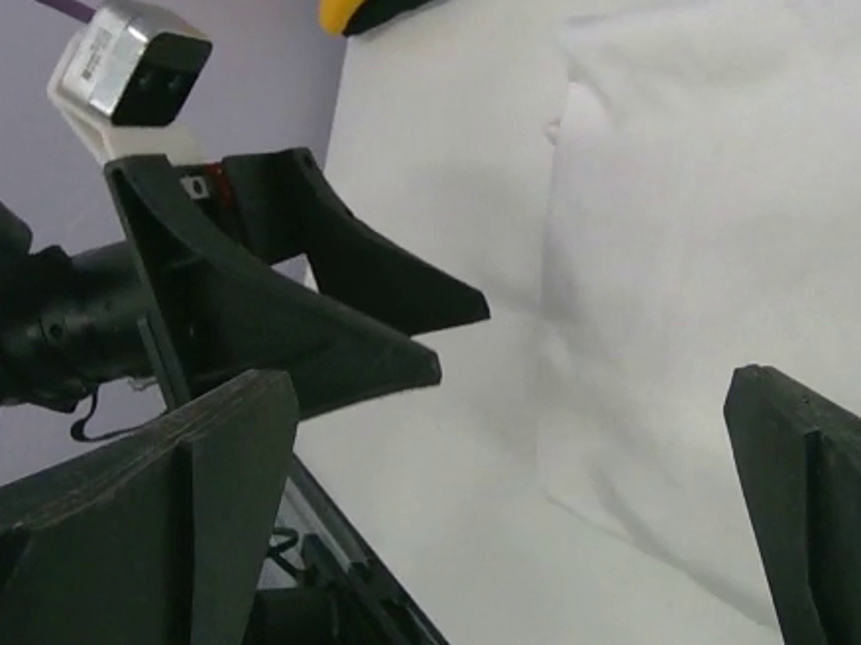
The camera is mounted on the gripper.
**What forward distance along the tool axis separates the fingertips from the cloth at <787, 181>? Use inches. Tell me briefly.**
About 4.1 inches.

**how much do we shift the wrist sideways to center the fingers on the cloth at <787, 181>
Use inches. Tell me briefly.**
Something like 3.4 inches right.

